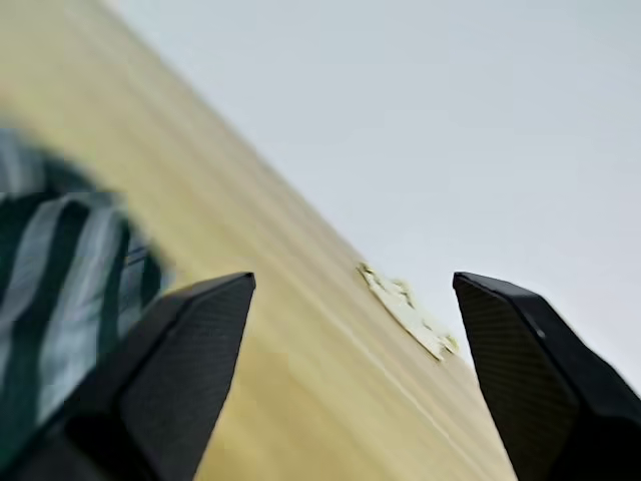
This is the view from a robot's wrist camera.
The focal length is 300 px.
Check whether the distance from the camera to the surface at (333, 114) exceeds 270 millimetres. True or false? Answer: True.
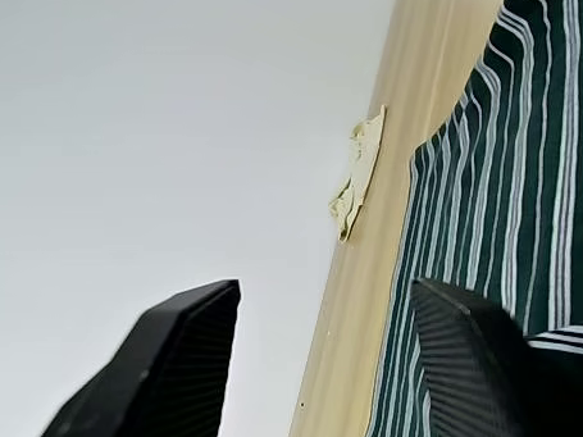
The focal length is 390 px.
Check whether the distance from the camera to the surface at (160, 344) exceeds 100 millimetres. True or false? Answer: False.
